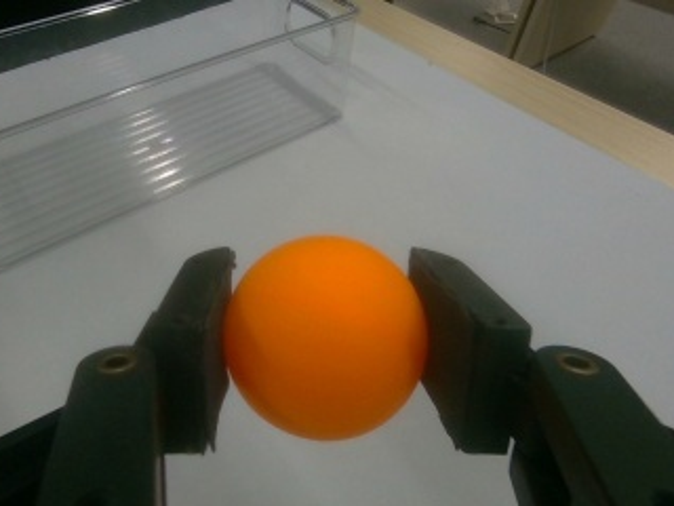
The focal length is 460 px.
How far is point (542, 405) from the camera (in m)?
0.062
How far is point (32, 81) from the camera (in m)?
0.277
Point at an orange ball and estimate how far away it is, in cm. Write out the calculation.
Position in the image: (325, 321)
Edge pixels: (254, 266), (397, 409)
Apparent span = sqrt((397 - 254)^2 + (409 - 266)^2) = 202 px
True span ≈ 3.6 cm
Distance from the camera = focal length * true span / apparent span = 460 * 3.6 / 202 = 8.2 cm
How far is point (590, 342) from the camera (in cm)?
21.4
